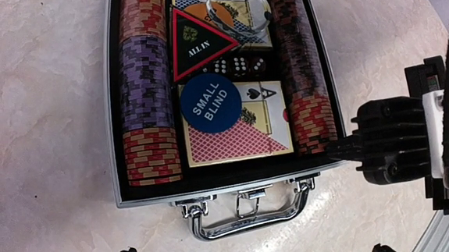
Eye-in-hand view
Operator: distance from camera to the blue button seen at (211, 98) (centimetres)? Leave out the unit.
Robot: 21.0
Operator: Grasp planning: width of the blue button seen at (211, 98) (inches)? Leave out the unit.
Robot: 1.9
